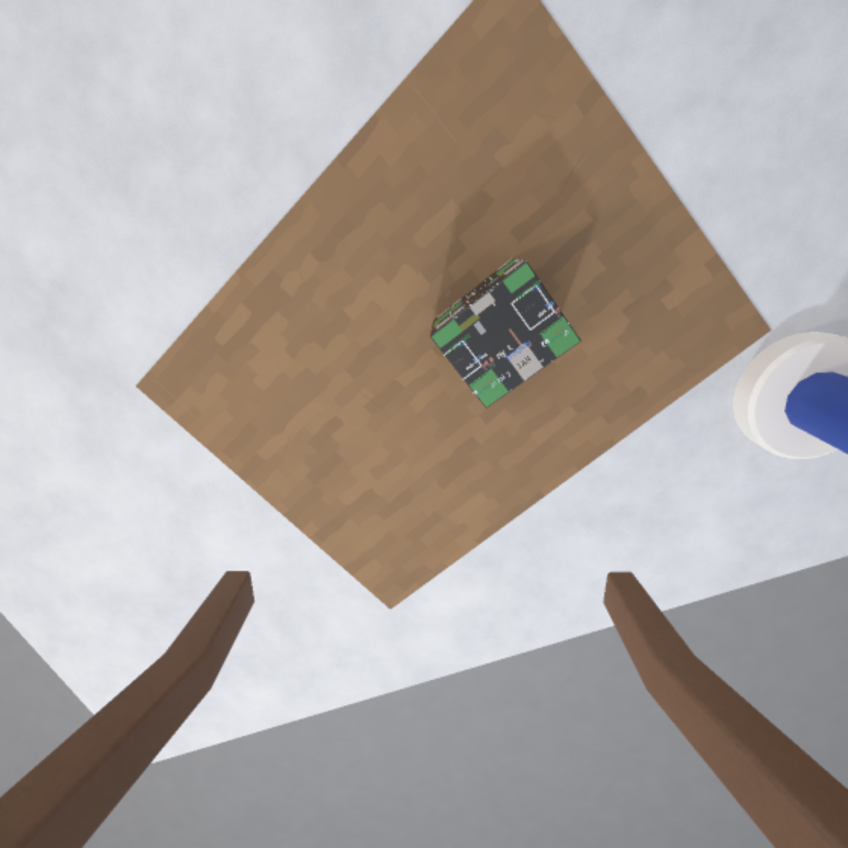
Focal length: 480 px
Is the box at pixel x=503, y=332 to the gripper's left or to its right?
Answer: right
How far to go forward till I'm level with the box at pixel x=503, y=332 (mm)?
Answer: 191 mm
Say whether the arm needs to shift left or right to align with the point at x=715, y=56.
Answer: right
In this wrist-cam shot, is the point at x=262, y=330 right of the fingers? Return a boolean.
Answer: false
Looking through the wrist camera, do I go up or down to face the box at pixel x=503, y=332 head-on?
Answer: up
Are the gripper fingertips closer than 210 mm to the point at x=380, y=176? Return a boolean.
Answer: false
